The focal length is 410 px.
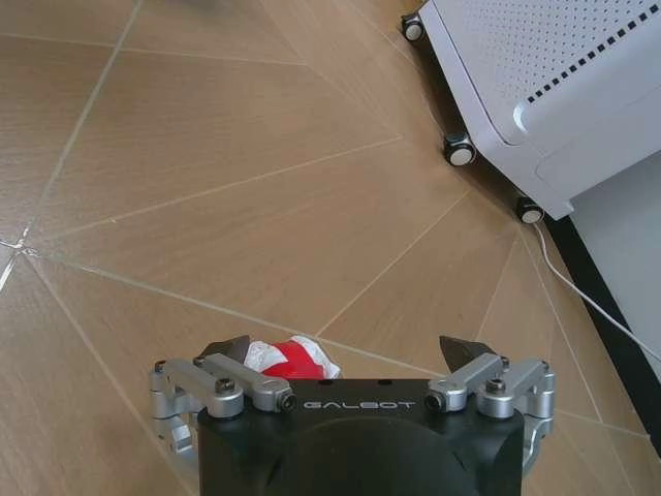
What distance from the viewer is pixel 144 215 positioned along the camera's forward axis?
27.1 cm

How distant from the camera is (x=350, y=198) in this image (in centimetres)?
46.1

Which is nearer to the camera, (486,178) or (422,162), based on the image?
(422,162)

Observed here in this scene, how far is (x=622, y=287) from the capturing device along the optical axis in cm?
88.5

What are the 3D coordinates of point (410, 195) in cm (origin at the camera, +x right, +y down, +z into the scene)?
(12.0, -7.8, 57.5)

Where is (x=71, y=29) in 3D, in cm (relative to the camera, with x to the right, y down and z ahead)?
(-19.5, -17.0, 30.8)

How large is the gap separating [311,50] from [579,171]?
1.822ft

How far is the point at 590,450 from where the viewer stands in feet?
1.835

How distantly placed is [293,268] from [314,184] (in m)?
0.119

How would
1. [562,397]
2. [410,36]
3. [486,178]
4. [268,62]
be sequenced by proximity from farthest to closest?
1. [410,36]
2. [486,178]
3. [562,397]
4. [268,62]

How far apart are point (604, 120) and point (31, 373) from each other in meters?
0.828

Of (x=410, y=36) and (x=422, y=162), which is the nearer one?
(x=422, y=162)

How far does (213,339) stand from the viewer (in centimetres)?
26.0

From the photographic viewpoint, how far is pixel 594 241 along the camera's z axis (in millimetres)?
966

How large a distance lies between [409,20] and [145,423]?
1108 mm

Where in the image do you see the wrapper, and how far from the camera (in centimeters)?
[292,359], 24.3 centimeters

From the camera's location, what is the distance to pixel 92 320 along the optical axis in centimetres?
21.7

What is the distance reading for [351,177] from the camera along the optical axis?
48.8 cm
